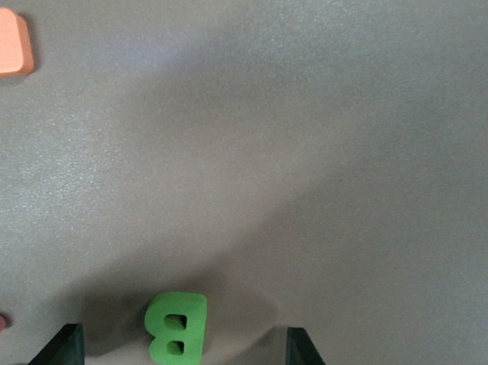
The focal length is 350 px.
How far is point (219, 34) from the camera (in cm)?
12.3
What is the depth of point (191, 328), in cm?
14.1
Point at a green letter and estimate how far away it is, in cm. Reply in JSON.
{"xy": [175, 316], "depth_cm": 14.6}
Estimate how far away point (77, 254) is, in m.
0.141
